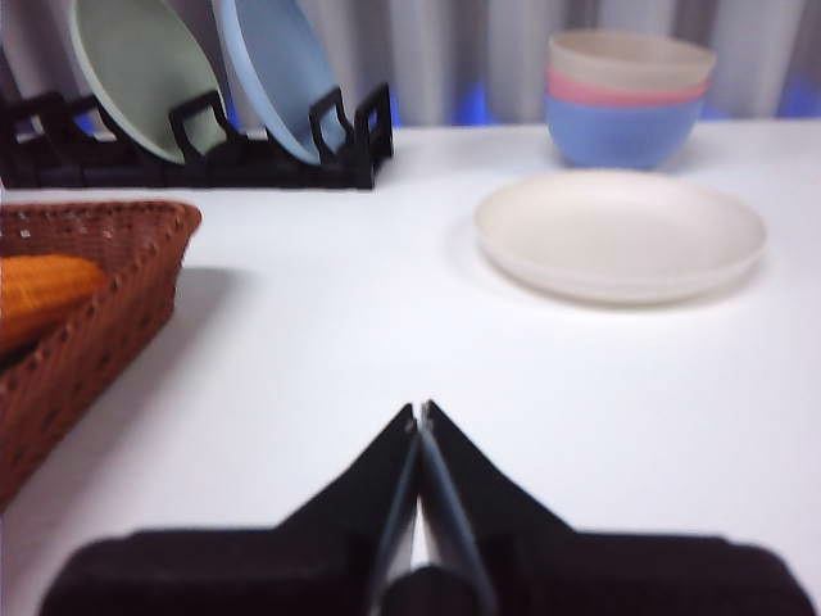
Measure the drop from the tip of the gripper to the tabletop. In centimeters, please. 11.4
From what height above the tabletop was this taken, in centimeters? 20.4
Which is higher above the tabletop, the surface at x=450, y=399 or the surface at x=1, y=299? surface at x=1, y=299
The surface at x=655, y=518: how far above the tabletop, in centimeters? 0.0
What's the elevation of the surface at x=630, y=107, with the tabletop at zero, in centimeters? 7.7
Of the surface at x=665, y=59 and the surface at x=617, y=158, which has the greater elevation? surface at x=665, y=59
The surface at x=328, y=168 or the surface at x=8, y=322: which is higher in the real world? surface at x=8, y=322
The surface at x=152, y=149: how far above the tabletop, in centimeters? 4.6
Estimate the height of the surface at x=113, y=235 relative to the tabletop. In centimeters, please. 4.8
